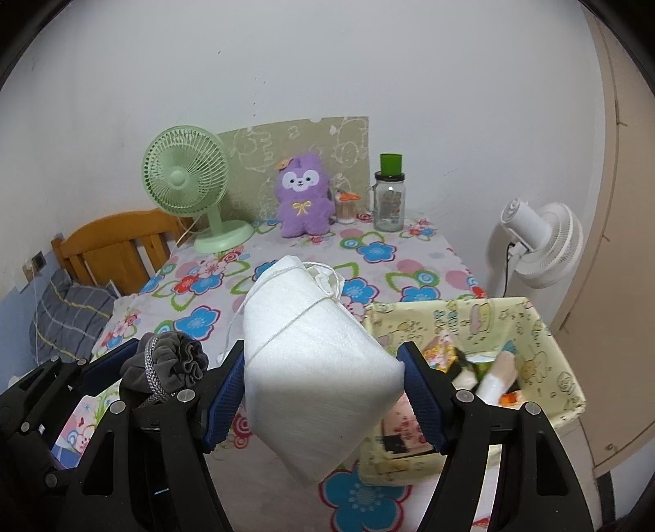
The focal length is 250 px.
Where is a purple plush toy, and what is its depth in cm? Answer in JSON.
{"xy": [306, 209], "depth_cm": 57.4}
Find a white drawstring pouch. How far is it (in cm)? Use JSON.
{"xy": [321, 383], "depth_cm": 8.9}
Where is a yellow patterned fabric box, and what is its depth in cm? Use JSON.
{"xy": [487, 327], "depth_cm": 23.7}
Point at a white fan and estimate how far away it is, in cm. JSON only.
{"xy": [540, 235], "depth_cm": 51.9}
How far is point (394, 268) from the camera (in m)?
0.462
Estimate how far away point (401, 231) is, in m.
0.592
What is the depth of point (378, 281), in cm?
43.1
